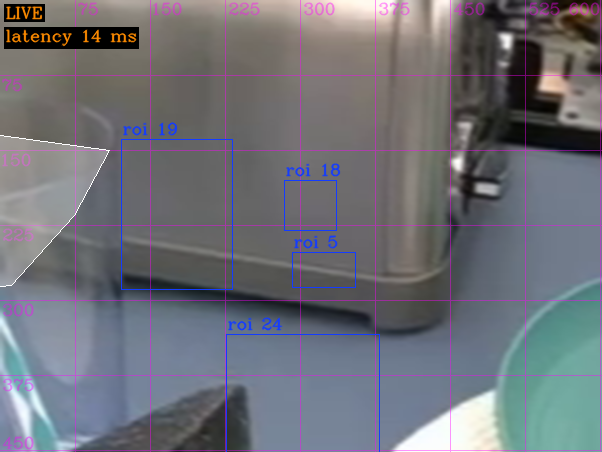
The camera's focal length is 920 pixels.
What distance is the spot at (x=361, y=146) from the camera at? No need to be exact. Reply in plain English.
About 0.43m from the camera.
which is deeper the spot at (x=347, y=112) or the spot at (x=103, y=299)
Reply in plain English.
My answer is the spot at (x=347, y=112).
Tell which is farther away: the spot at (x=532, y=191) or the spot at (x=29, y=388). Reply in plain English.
The spot at (x=532, y=191) is more distant.
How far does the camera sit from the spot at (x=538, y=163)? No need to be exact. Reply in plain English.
Close to 0.64m.
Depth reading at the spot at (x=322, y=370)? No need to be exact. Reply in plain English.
Looks like 0.44m.
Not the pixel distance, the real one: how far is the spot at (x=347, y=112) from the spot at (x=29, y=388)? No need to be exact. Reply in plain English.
The distance is about 0.18m.
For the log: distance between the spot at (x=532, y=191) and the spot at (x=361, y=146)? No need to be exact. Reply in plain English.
The distance is about 0.22m.
